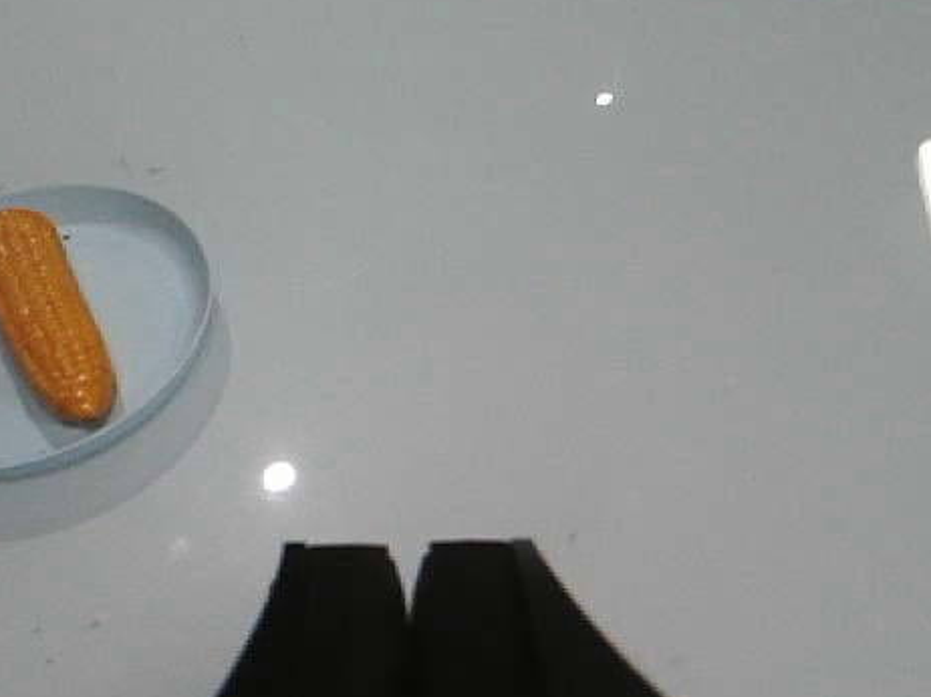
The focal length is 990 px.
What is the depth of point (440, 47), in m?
0.640
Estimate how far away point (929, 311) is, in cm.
47.9
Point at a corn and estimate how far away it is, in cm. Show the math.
Pixel: (27, 283)
Edge pixels: (3, 336), (86, 300)
Size in the image = √((86 - 3)² + (336 - 300)²) = 90 px
Real size ≈ 4.1 cm
Distance = focal length × real size / size in the image = 990 × 4.1 / 90 = 45.1 cm
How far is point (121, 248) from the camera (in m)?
0.542
